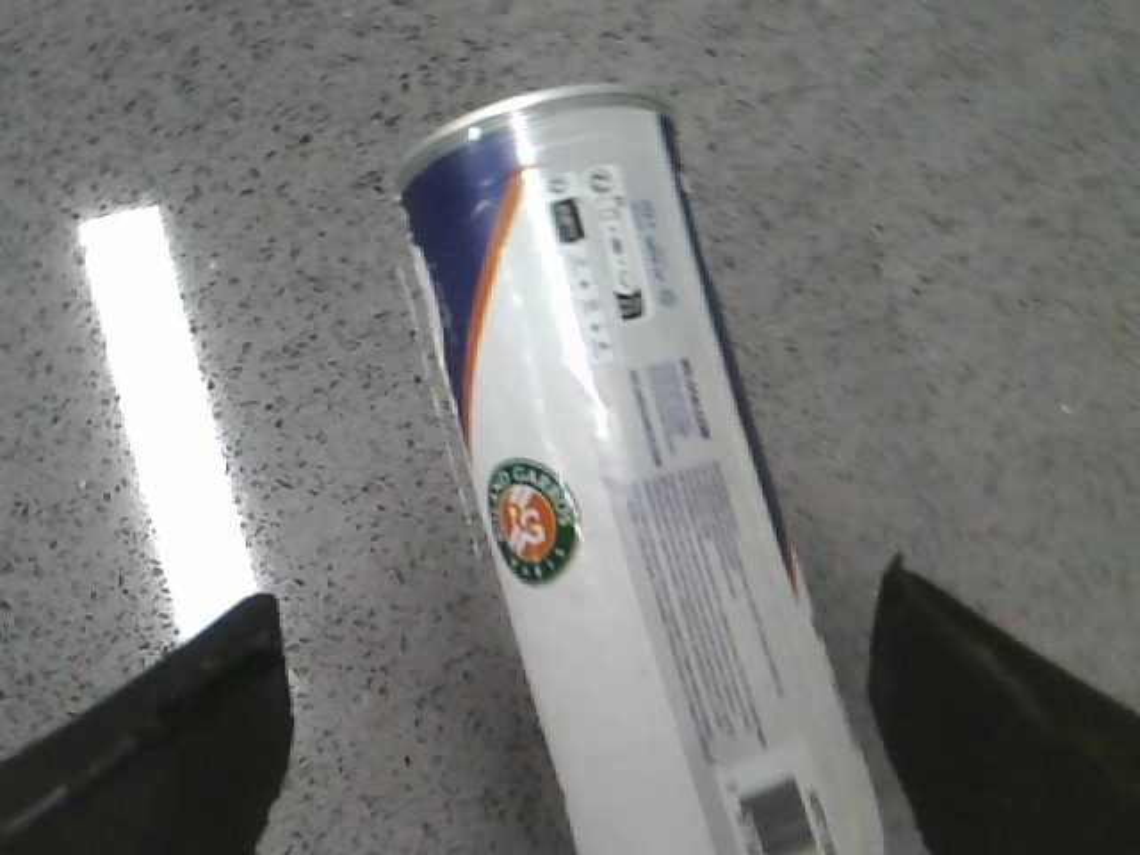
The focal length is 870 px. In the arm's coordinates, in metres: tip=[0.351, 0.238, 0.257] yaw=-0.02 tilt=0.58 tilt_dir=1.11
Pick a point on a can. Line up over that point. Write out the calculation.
Can: at (679, 672)
Going straight down, the gripper lands at: (455, 597)
Gap right in the picture ≈ 0.038 m
Gap up in the picture ≈ -0.013 m
Picture right, in the arm's axes = (cos(yaw), sin(yaw)) = (cos(-0.02), sin(-0.02)) = (1.000, -0.020)
Picture up, in the arm's axes = (-sin(yaw), cos(yaw)) = (0.020, 1.000)
Move = gap right × picture right + gap up × picture up = 0.038 × (1.000, -0.020) + (-0.013) × (0.020, 1.000) = (0.038, -0.014) m
New position = tip + move = (0.351, 0.238) + (0.038, -0.014) = (0.389, 0.224) m
Length of the move = √(0.038² + (-0.014)²) = 0.040 m
Lined up already (within 0.02 m)? 0.040 ≥ 0.02, so no
